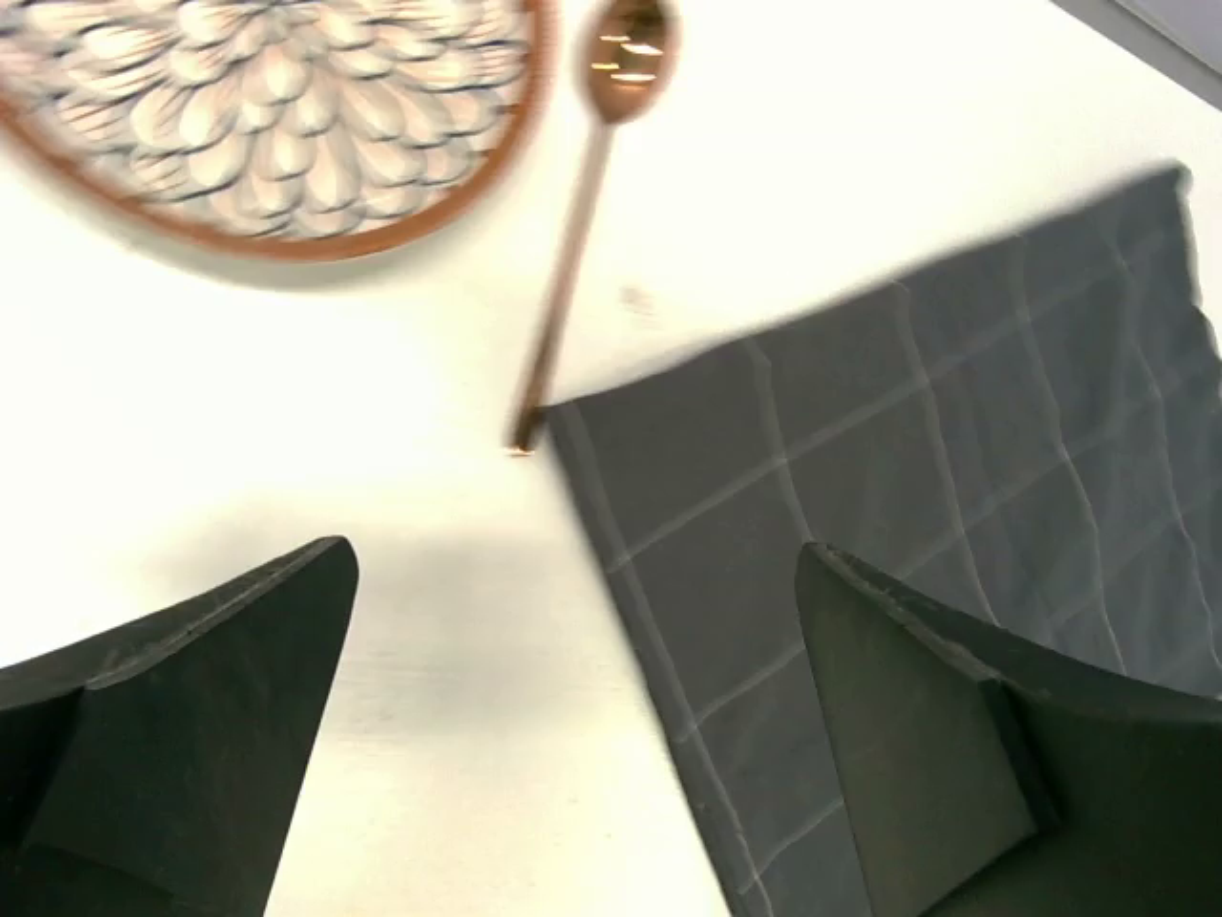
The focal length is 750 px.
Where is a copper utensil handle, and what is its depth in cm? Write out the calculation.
Pixel: (527, 419)
Opposite edges: (519, 453), (606, 124)
Size in the image = √((606 − 519)² + (453 − 124)²) = 340 px
Real size ≈ 15.3 cm
Depth = focal length × real size ÷ size in the image = 750 × 15.3 ÷ 340 = 33.8 cm
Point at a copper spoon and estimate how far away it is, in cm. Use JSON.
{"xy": [631, 56], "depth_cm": 31.9}
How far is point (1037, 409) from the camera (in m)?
0.44
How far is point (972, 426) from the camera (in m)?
0.42
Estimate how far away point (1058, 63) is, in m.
0.45
